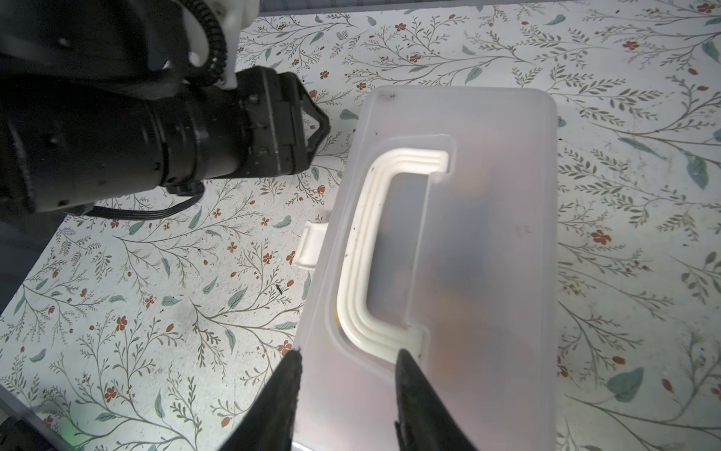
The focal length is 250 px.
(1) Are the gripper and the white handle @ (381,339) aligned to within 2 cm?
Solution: No.
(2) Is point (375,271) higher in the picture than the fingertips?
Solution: Yes.
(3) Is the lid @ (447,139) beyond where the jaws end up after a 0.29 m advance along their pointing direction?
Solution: No.
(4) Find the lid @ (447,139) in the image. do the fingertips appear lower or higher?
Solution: In the image, the fingertips appear lower than the lid @ (447,139).
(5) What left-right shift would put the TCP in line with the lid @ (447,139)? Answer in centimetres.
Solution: 7.4 cm right.
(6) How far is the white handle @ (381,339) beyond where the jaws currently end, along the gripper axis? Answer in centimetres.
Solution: I'd say 4.0 cm.
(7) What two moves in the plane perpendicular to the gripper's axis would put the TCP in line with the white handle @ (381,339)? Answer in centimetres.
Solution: The gripper should go 2.1 cm right and 3.6 cm down.
